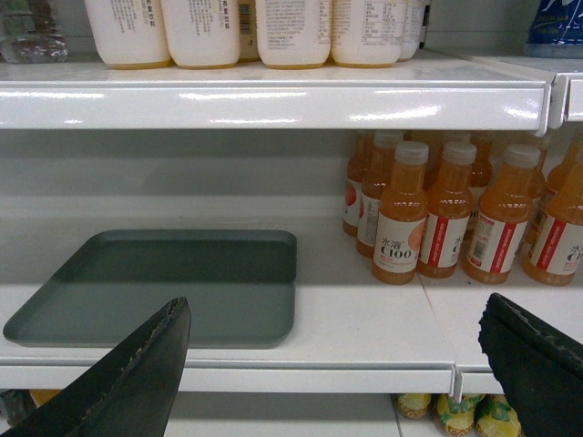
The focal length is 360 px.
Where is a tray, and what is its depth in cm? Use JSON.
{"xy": [243, 311], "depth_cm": 46.1}
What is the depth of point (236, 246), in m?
0.599
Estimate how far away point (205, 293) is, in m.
0.494
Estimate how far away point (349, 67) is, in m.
0.320
